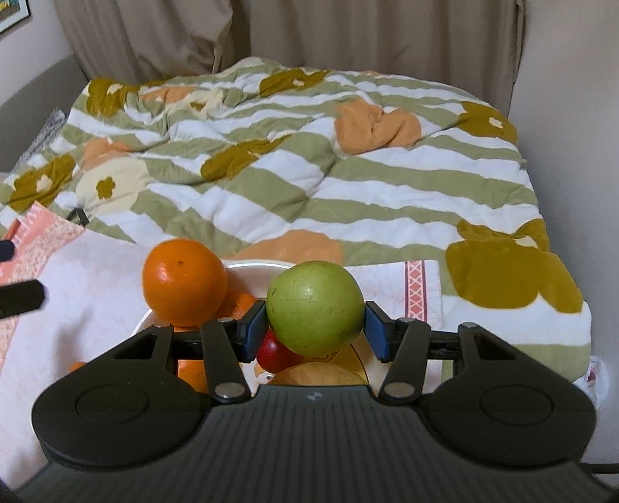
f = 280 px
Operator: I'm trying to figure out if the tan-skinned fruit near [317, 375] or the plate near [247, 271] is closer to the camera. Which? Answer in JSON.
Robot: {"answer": "tan-skinned fruit"}
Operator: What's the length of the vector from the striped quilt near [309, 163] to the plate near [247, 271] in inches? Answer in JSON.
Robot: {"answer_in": 16.3}
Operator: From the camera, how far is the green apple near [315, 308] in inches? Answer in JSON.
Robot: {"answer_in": 4.6}
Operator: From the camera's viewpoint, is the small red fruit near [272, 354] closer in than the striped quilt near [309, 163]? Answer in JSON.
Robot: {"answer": true}
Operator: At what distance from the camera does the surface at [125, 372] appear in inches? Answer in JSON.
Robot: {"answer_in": 2.2}
